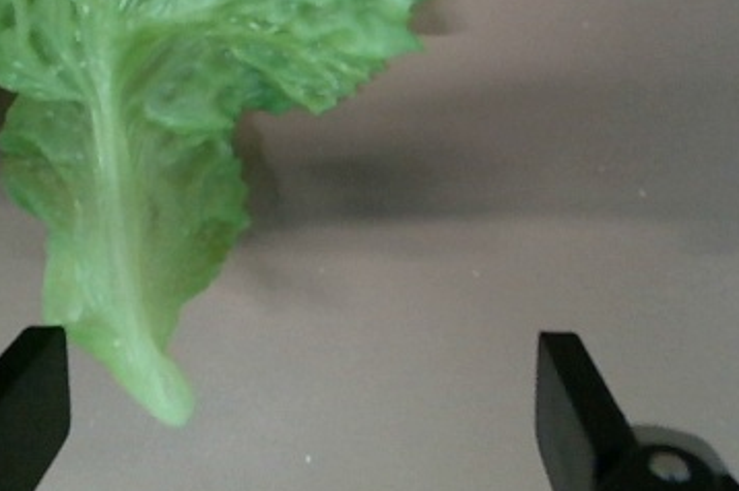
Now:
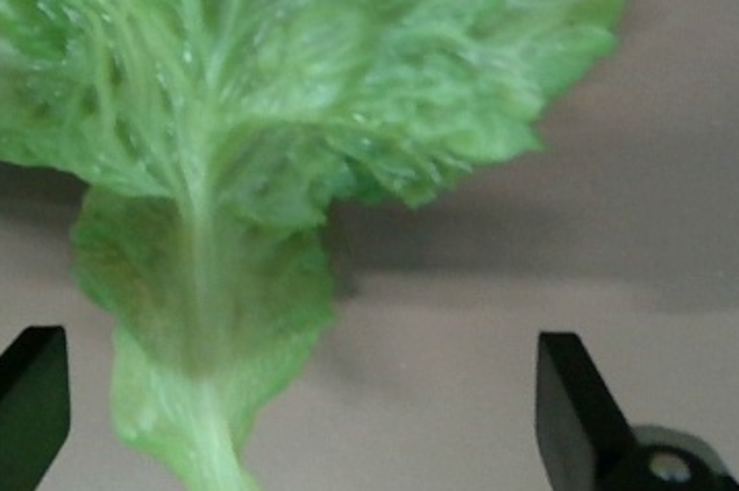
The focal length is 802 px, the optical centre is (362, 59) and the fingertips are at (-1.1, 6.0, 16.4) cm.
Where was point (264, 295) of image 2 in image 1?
[180, 197]
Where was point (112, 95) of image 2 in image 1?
[26, 10]
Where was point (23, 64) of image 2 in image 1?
out of view
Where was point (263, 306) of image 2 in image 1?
[179, 207]
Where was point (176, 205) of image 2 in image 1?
[88, 108]
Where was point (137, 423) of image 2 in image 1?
[65, 316]
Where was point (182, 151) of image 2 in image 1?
[90, 57]
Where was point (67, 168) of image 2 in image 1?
out of view
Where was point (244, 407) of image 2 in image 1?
[166, 301]
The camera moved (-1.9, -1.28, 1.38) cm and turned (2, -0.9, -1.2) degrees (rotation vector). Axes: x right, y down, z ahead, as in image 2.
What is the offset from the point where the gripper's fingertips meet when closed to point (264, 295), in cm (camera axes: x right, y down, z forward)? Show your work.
Same point in image 1: (180, 197)
Lens distortion: small
Without the rotation = (180, 197) rotated by (-2, 0.9, 1.2) degrees = (189, 222)
Parallax in x = 189 - 264 = -75 px
Pixels from centre = 189 - 362 = -173 px
Depth = (focal length * move right - pixels from centre * move ahead) / parallax = (802 * (-1.9) - (-173) * 1.38) / (-75) = (-1523.8 - (-238.74)) / (-75) = -1285.06 / (-75) = 17.1 cm
Right of the camera = (x - centre x) * depth / focal length = (264 - 362) * 17.1 / 802 = -2.1 cm
Down from the camera = (y - centre y) * depth / focal length = (295 - 59) * 17.1 / 802 = 5.0 cm
From the fingertips = (right, down, depth) - fingertips = (-2.1, 5.0, 17.1) - (-1.1, 6.0, 16.4) = (-1.0, -1.0, 0.7) cm
Is that point where the fingertips would close? maybe
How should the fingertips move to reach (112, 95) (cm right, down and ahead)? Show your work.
Same point in image 1: (26, 10)
Lens distortion: small
Without the rotation = (26, 10) rotated by (-2, 0.9, 1.2) degrees = (42, 31)
Parallax in x = 42 - 112 = -70 px
Pixels from centre = 42 - 362 = -320 px
Depth = (focal length * move right - pixels from centre * move ahead) / parallax = (802 * (-1.9) - (-320) * 1.38) / (-70) = (-1523.8 - (-441.6)) / (-70) = -1082.2 / (-70) = 15.5 cm
Right of the camera = (x - centre x) * depth / focal length = (112 - 362) * 15.5 / 802 = -4.8 cm
Down from the camera = (y - centre y) * depth / focal length = (95 - 59) * 15.5 / 802 = 0.7 cm
From the fingertips = (right, down, depth) - fingertips = (-4.8, 0.7, 15.5) - (-1.1, 6.0, 16.4) = (-3.7, -5.3, -0.9) cm
Is that point where the fingertips would close? no
